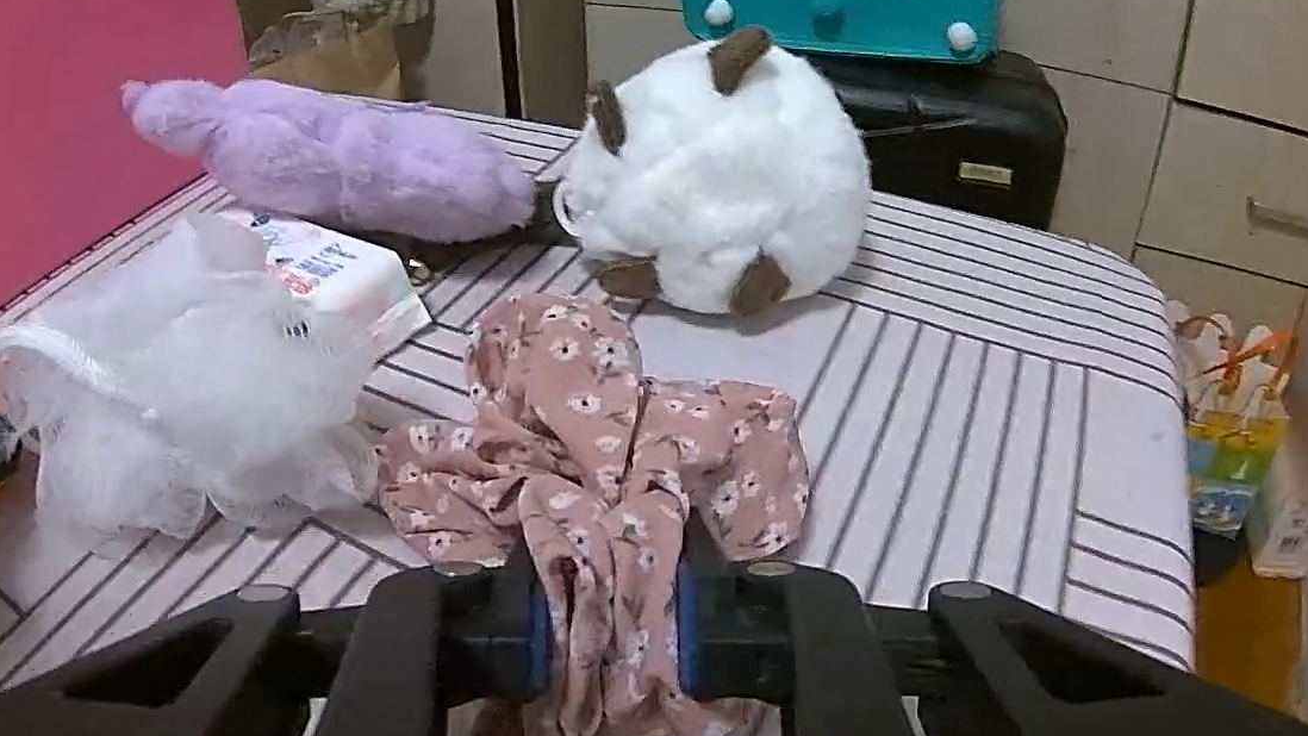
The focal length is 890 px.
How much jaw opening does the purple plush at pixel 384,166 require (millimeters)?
approx. 36 mm
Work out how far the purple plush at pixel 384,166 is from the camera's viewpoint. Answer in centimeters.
approx. 23.1 cm
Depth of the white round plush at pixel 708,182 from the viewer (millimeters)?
approx. 215 mm
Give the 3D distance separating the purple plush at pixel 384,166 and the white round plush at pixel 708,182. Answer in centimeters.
approx. 8.7 cm
